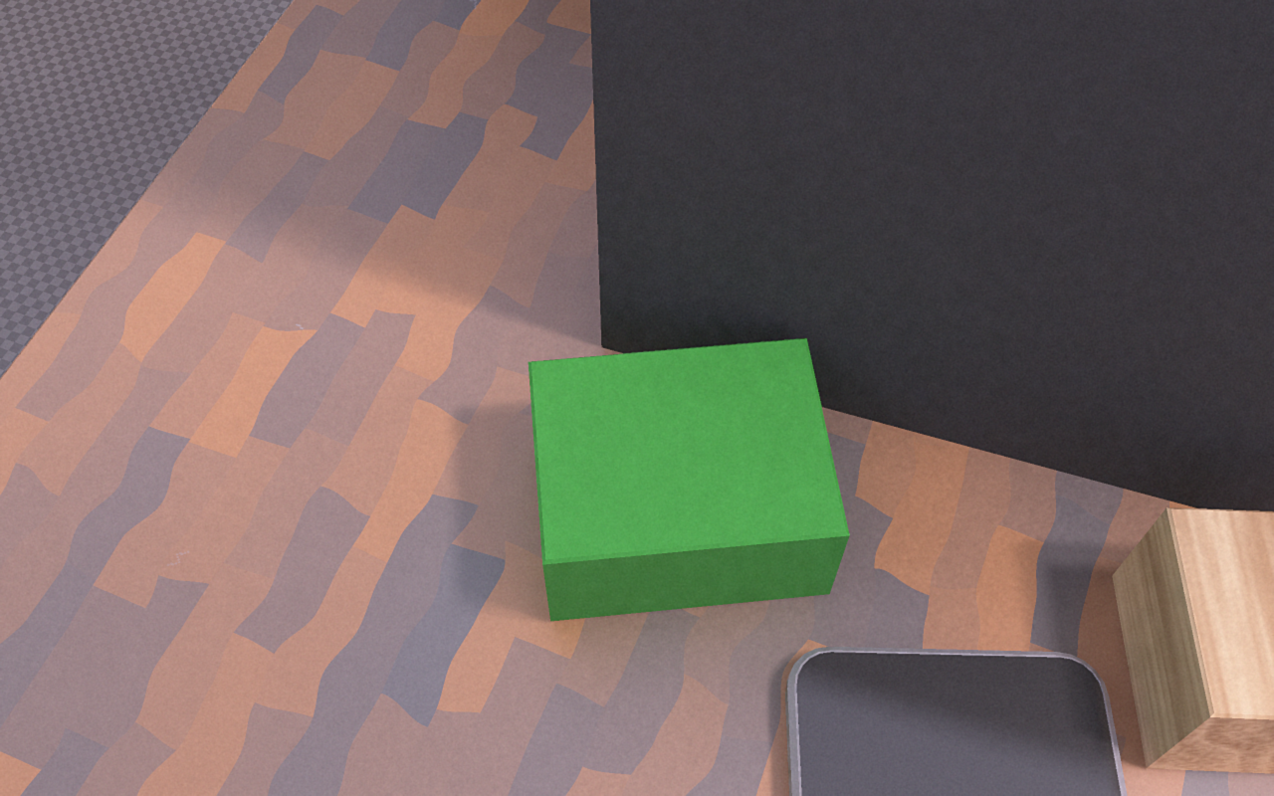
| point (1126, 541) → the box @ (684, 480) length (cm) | 12.1 |
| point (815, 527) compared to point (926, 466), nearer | point (815, 527) |
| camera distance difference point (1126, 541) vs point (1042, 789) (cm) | 4.2 |
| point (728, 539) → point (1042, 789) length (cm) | 9.0 |
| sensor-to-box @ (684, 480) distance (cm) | 29.1 |
